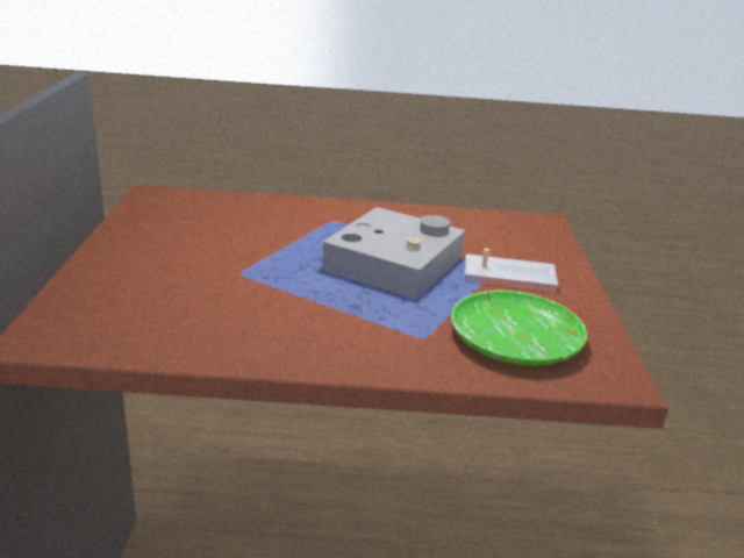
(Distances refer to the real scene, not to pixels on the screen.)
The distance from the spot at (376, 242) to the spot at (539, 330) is 26 cm.
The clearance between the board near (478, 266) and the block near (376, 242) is 1 cm.
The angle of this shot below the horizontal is 27 deg.
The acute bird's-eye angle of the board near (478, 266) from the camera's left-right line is 8 deg.
